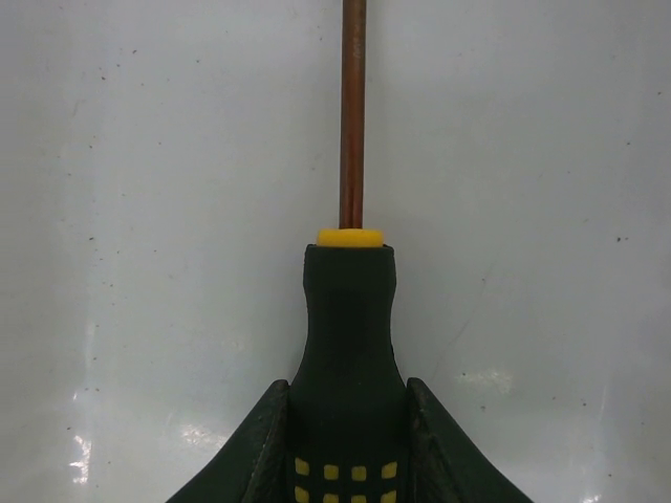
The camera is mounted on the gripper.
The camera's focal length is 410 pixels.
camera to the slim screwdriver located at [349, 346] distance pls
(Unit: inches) 3.1 inches
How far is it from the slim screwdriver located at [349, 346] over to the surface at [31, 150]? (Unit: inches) 3.5 inches
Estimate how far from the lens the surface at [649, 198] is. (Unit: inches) 3.7 inches
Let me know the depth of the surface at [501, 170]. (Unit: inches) 3.7 inches
